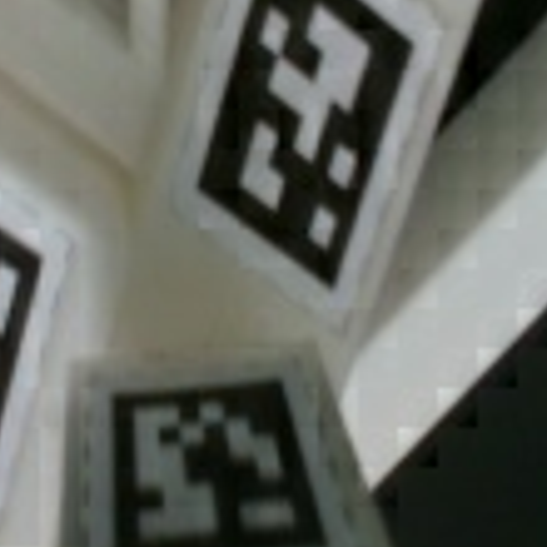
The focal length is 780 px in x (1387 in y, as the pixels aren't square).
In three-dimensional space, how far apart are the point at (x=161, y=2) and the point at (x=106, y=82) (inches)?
0.4 inches
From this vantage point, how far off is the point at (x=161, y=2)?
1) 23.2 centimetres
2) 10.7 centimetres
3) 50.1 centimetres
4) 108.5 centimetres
2
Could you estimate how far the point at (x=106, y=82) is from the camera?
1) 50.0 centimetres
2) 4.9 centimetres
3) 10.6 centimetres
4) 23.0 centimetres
3
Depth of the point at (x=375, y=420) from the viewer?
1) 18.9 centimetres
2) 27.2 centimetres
1
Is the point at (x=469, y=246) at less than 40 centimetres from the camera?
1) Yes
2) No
1
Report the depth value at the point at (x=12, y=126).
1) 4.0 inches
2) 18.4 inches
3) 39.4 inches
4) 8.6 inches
1
